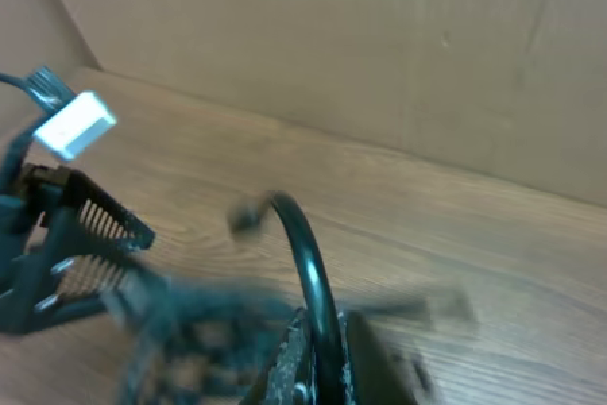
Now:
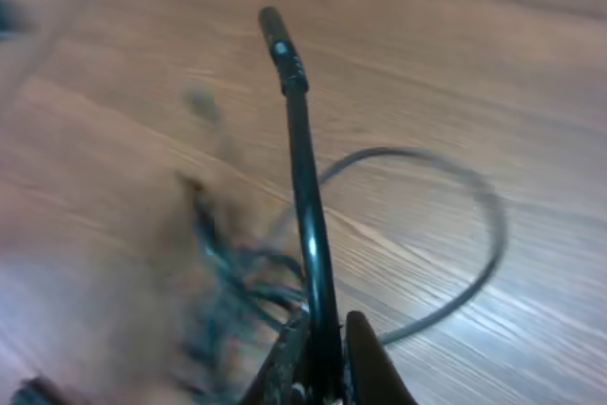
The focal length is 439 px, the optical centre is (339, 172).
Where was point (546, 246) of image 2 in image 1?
[467, 384]
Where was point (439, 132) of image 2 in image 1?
[364, 274]
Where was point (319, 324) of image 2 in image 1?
on the gripper
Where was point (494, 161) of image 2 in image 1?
[415, 301]
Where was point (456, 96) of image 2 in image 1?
[378, 240]
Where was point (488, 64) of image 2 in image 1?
[405, 211]
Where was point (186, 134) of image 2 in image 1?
hidden
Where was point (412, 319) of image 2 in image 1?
out of view
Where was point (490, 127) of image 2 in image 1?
[409, 269]
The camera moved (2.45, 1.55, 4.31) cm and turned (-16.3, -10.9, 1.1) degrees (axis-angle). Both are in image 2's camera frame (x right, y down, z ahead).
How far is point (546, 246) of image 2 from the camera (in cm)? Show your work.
In image 1: (467, 384)
Lens distortion: small
With the camera's turn undone = (467, 384) rotated by (16.3, 10.9, -1.1) degrees = (551, 252)
Parallax in y = 252 - 246 = 6 px, too small to triangulate
Estimated depth ≈ 48.2 cm
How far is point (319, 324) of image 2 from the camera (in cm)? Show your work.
In image 1: it moves with the camera, so can't triangulate
Estimated depth ≈ 8.2 cm
